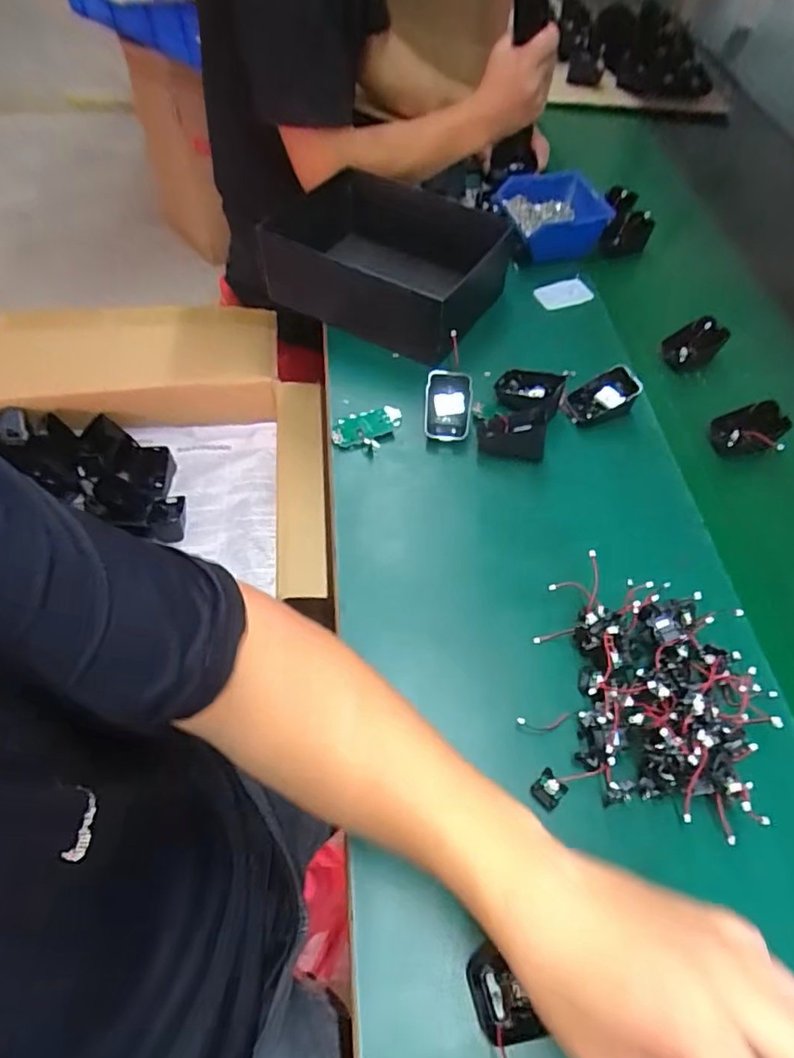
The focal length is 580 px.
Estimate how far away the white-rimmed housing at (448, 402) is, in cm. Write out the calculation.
Endpoints: (450, 371), (446, 443)
Actual size ≈ 7.5 cm
Size in pixels = √((450 - 446)² + (443 - 371)²) = 72 px
Distance from the camera = focal length · actual size / size in pixels = 580 · 7.5 / 72 = 60.4 cm
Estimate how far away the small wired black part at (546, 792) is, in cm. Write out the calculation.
Endpoints: (536, 778), (560, 802)
Actual size ≈ 2.4 cm
Size in pixels = √((560 - 536)² + (802 - 778)²) = 34 px
Distance from the camera = focal length · actual size / size in pixels = 580 · 2.4 / 34 = 40.9 cm
